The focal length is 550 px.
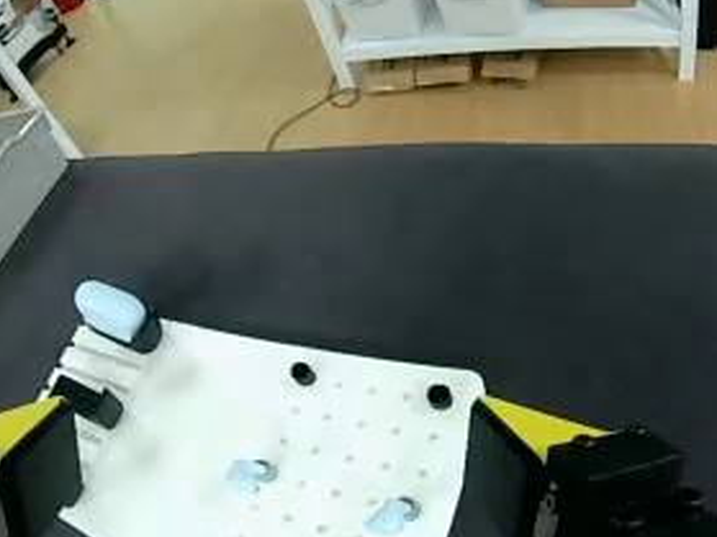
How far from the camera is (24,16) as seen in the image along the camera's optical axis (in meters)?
2.998

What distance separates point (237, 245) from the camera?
40.0 centimetres

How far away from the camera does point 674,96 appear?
4.372 ft

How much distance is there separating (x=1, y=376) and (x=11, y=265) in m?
0.143

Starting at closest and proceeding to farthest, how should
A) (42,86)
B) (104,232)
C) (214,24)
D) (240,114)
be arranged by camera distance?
(104,232)
(240,114)
(214,24)
(42,86)

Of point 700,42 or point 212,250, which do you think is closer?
point 212,250

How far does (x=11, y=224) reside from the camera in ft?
1.621

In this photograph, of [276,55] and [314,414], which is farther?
[276,55]

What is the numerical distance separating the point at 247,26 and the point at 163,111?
62.2 centimetres

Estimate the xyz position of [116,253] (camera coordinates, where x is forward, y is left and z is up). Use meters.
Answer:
(0.436, 0.207, 0.011)

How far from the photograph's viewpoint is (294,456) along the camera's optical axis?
0.921 ft

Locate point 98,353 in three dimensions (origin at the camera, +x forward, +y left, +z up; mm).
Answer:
(362, 187, -66)

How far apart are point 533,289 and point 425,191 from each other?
4.41 inches

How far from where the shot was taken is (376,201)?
38.6cm

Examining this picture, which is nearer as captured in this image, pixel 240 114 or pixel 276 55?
pixel 240 114

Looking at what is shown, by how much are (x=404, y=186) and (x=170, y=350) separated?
199 millimetres

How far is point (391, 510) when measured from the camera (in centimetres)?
24.2

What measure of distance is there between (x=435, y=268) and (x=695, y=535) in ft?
0.931

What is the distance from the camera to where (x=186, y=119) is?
201.5 centimetres

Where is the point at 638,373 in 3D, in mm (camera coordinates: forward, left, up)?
(257, -148, -58)

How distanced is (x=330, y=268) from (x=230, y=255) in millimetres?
84

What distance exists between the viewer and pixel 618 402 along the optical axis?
0.252 m

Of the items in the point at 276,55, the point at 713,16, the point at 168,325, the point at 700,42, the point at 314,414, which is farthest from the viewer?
the point at 276,55
